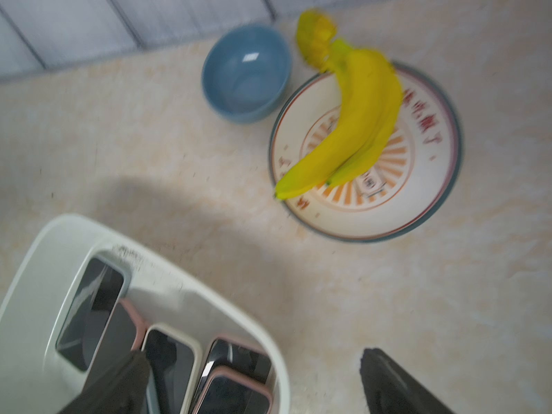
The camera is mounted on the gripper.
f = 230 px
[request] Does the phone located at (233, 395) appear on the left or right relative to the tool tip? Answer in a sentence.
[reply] To line up with the phone located at (233, 395), the gripper must shift left.
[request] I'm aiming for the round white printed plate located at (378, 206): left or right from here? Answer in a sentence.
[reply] From the hand's current position, the round white printed plate located at (378, 206) is to the right.
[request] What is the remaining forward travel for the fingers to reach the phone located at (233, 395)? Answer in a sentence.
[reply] To be level with the phone located at (233, 395), the gripper must still advance 8.1 centimeters.
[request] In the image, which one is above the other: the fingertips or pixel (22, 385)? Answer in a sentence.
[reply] In the image, the fingertips are above pixel (22, 385).
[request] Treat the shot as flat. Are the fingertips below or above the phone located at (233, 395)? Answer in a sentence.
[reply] In the shot, the fingertips are above the phone located at (233, 395).
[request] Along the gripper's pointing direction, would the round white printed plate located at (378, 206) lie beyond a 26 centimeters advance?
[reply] No
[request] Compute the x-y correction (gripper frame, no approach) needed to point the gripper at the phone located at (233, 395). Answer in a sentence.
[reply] Aligning the claw with the phone located at (233, 395) in the gripper's frame takes 2.5 centimeters left and 18.2 centimeters down.
